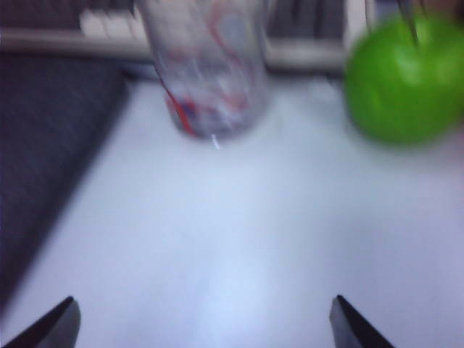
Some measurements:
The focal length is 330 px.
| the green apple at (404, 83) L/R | Right. |
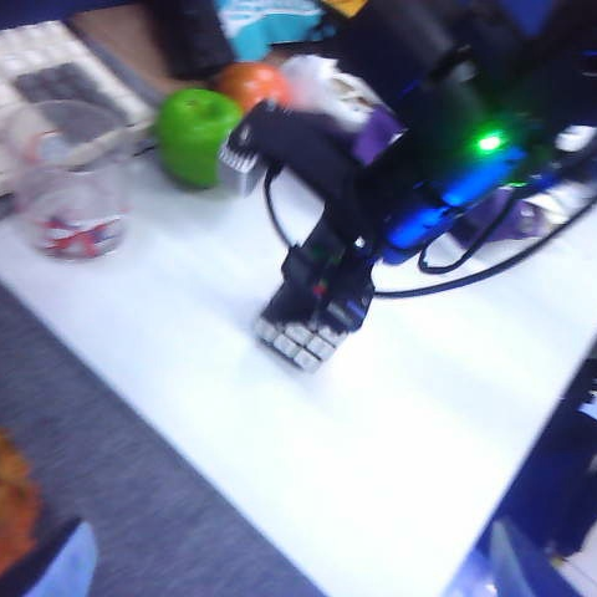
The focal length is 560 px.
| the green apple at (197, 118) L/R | Left. |
